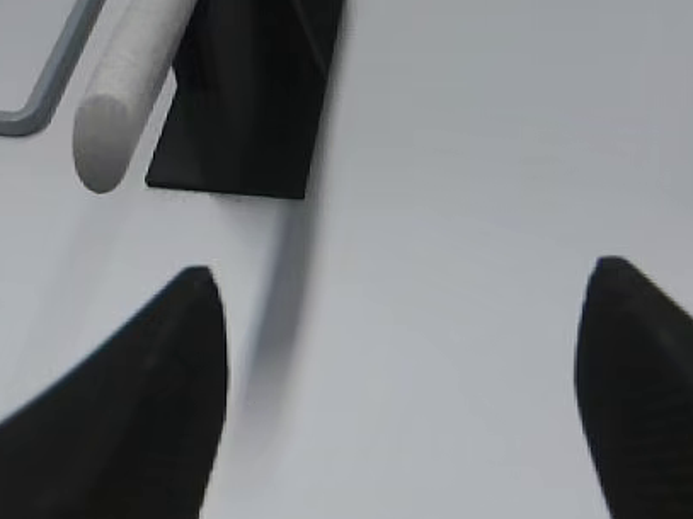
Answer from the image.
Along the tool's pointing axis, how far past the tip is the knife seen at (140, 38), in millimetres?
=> ~167 millimeters
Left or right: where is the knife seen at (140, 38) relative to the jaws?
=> Left
